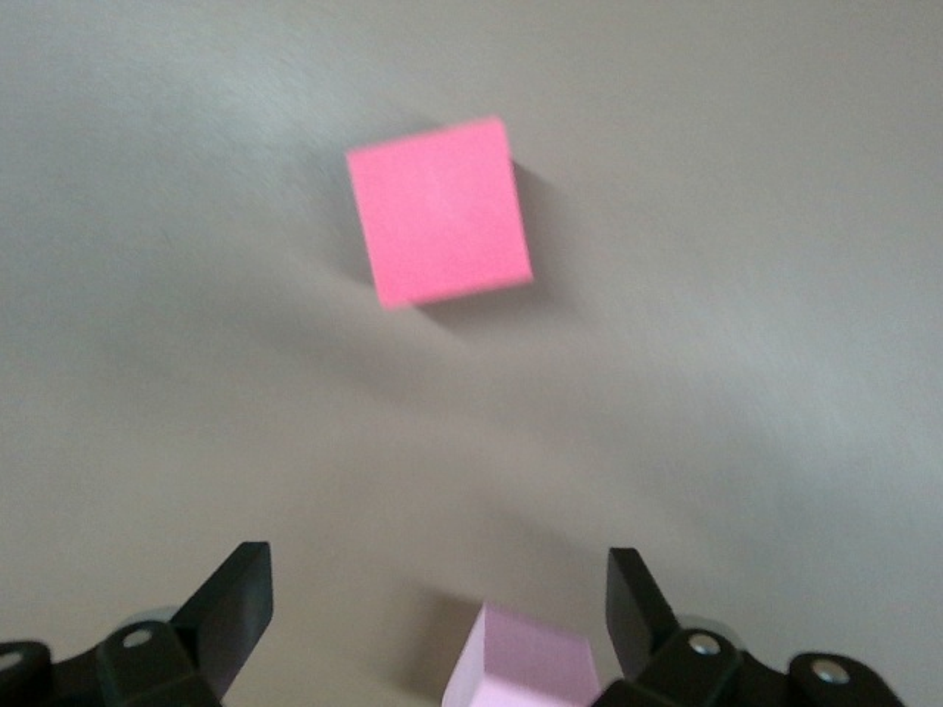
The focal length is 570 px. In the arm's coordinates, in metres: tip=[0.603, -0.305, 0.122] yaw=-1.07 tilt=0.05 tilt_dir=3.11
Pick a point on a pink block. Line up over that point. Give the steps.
Pink block: pixel (436, 192)
Going straight down, the gripper lands at: (461, 451)
Gap right in the image: about -0.003 m
Gap up in the image: about 0.117 m
Image right, in the arm's axes = (cos(yaw), sin(yaw)) = (cos(-1.07), sin(-1.07)) = (0.480, -0.877)
Image up, in the arm's axes = (-sin(yaw), cos(yaw)) = (0.877, 0.480)
Move = gap right * image right + gap up * image up = -0.003 * (0.480, -0.877) + 0.117 * (0.877, 0.480) = (0.101, 0.059) m
Goal = tip + move = (0.603, -0.305) + (0.101, 0.059) = (0.704, -0.246) m
Distance to move = sqrt(0.101^2 + 0.059^2) = 0.117 m
Already lined up (within 0.02 m)? 0.117 >= 0.02, so no
